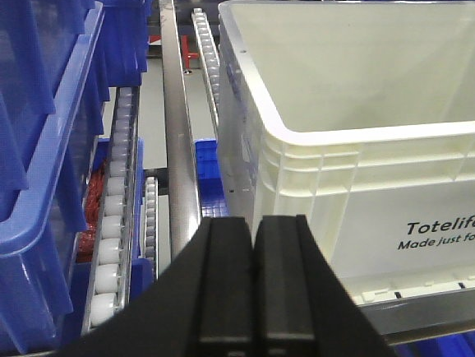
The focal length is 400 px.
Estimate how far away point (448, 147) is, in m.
0.300
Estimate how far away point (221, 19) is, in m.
0.445
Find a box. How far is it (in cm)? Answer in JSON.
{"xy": [370, 201], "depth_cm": 32.1}
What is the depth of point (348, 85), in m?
0.571
